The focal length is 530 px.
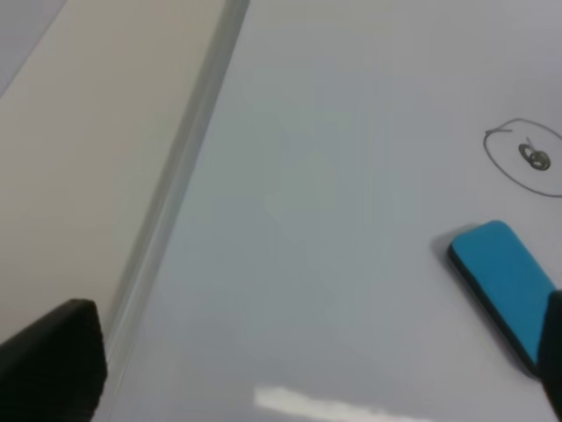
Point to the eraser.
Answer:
(505, 286)

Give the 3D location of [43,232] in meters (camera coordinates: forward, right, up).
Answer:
(0.372, -0.163, -0.017)

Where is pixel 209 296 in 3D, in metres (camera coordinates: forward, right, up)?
(0.355, -0.047, -0.059)

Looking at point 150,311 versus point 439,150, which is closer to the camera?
point 150,311

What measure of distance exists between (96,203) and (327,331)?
0.187 m

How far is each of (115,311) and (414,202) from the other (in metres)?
0.229

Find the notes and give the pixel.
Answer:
[529,156]

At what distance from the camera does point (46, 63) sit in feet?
1.476

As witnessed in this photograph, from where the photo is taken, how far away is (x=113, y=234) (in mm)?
375

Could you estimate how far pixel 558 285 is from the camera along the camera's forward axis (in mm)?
373

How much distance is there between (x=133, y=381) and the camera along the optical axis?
1.056 feet

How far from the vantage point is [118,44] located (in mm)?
469

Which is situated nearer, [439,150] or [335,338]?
[335,338]

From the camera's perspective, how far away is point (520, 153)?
44.4 centimetres

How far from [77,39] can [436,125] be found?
0.317 meters

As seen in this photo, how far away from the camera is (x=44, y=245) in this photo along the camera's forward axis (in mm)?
367

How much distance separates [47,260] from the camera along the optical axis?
0.361 m

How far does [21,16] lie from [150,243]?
247mm
